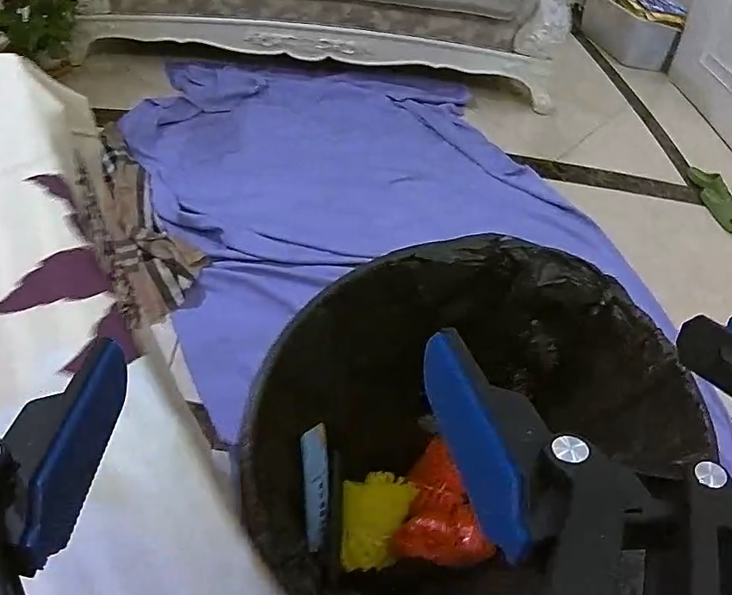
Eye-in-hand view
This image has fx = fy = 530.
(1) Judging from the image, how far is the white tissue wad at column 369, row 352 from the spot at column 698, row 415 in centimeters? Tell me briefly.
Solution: This image doesn't seem to have a white tissue wad in it.
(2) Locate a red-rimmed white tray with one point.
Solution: I can't see the red-rimmed white tray here.
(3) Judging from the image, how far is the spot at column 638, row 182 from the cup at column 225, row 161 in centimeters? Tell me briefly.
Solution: I can't tell, because I don't see any cup.
